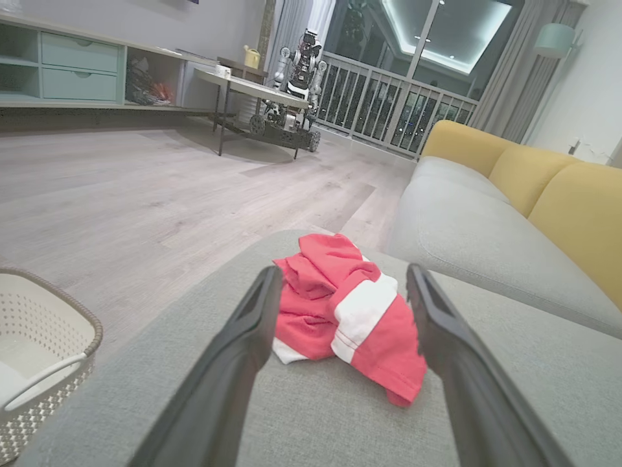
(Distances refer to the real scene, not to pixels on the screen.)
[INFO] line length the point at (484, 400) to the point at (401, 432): 22.2 centimeters.
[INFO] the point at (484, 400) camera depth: 5.6 centimeters.
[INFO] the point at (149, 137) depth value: 209.4 centimeters.
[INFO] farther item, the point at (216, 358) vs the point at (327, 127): The point at (327, 127).
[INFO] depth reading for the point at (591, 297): 66.9 centimeters.
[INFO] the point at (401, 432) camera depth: 23.5 centimeters.
